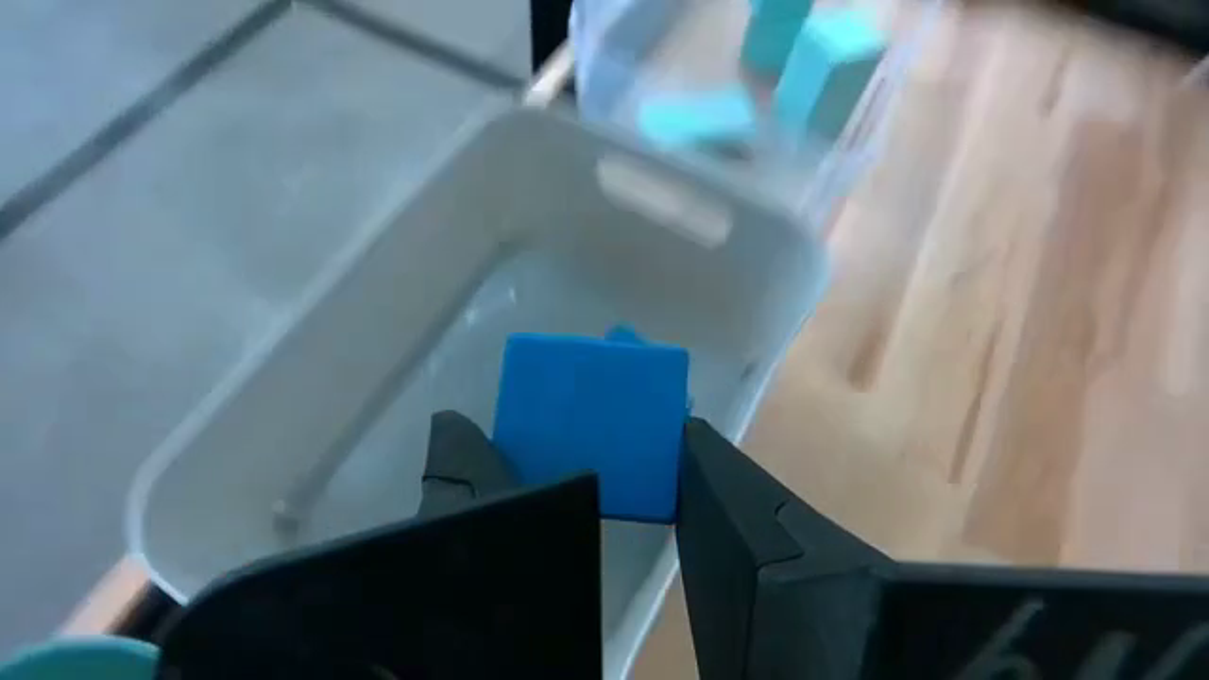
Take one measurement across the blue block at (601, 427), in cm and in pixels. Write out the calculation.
True size ≈ 2.8 cm
Opposite edges: (495, 417), (681, 436)
Apparent size = √((681 − 495)² + (436 − 417)²) = 187 px
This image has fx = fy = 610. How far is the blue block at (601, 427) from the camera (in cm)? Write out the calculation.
Distance = focal length × true size ÷ apparent size = 610 × 2.8 ÷ 187 = 9.1 cm
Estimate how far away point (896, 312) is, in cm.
29.0
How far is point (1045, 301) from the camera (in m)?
0.30
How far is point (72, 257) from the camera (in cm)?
122.5
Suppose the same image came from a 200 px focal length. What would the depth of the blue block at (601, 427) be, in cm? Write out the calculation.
Distance = focal length × true size ÷ apparent size = 200 × 2.8 ÷ 187 = 3.0 cm
